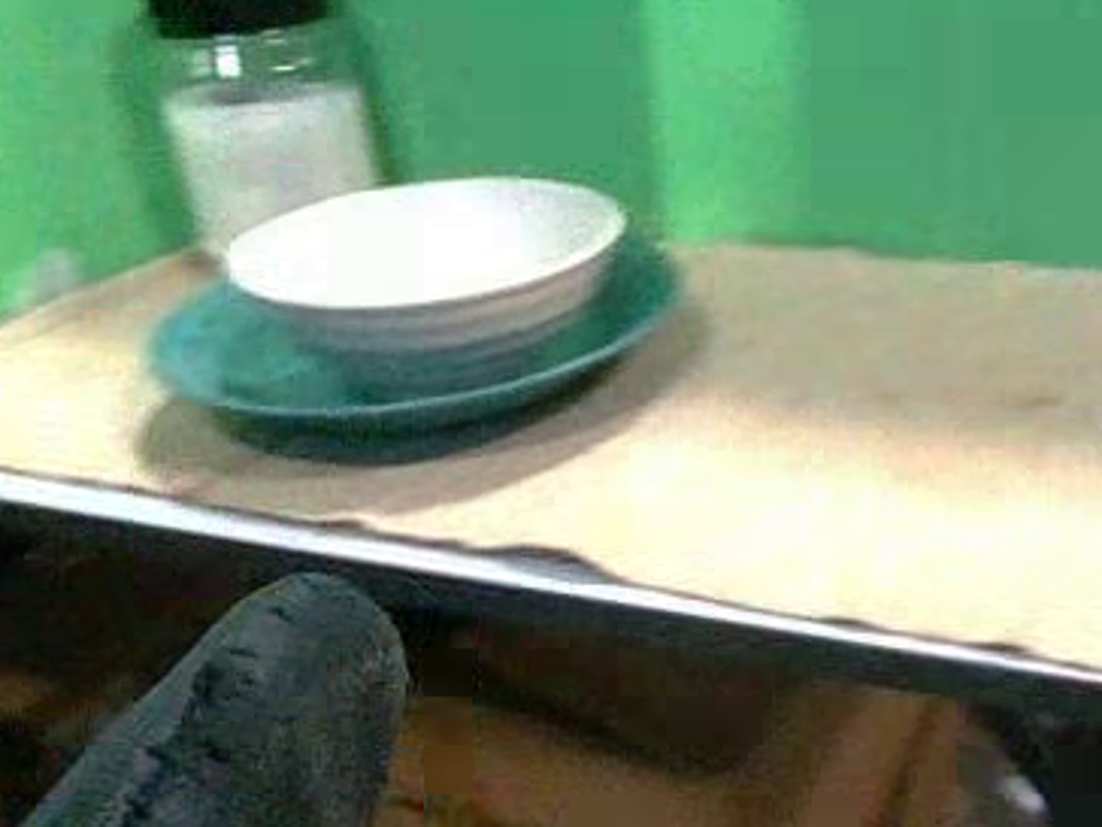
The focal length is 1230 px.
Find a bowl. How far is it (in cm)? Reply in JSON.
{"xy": [449, 265], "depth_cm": 53.6}
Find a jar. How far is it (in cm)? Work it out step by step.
Pixel: (267, 119)
Edges: (164, 122), (353, 66)
Size in the image = sqrt((353 - 164)^2 + (122 - 66)^2) = 197 px
True size ≈ 10.0 cm
Distance from the camera = focal length * true size / size in the image = 1230 * 10.0 / 197 = 62.4 cm
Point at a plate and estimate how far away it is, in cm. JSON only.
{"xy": [225, 355], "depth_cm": 51.5}
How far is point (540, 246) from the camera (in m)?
0.52
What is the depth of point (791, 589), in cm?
36.2
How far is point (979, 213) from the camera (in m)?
0.58
